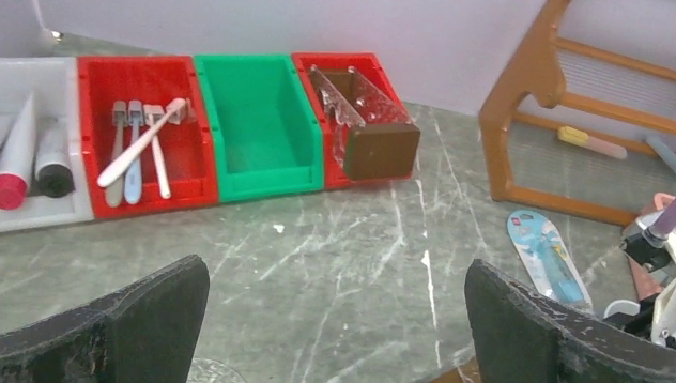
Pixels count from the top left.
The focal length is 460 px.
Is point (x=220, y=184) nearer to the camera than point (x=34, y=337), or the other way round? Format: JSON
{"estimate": "point (x=34, y=337)"}

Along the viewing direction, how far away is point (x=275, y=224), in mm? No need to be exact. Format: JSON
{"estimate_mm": 532}

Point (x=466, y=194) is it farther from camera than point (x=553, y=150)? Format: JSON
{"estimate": false}

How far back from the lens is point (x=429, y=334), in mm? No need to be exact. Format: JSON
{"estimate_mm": 486}

